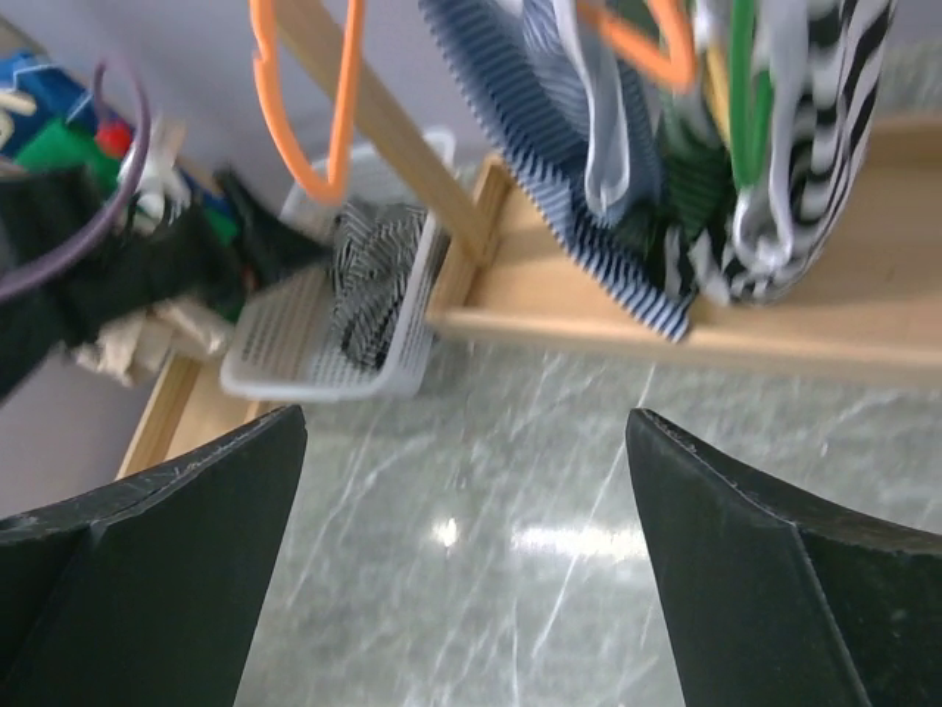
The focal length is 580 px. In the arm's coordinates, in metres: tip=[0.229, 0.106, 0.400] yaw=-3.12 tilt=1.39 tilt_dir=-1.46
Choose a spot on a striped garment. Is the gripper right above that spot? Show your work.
Striped garment: at (495, 50)
Where the gripper would land: (706, 582)
Error right in the picture ≈ -0.056 m
Error up in the picture ≈ 0.365 m
Picture right, in the arm's axes = (cos(yaw), sin(yaw)) = (cos(-3.12), sin(-3.12)) = (-1.000, -0.022)
Picture up, in the arm's axes = (-sin(yaw), cos(yaw)) = (0.022, -1.000)
Move = error right · picture right + error up · picture up = -0.056 · (-1.000, -0.022) + 0.365 · (0.022, -1.000) = (0.064, -0.364) m
Goal = tip + move = (0.229, 0.106) + (0.064, -0.364) = (0.293, -0.258) m
Distance to move = √(0.064² + (-0.364)²) = 0.370 m
Lined up (within 0.02 m)? 0.370 ≥ 0.02, so no
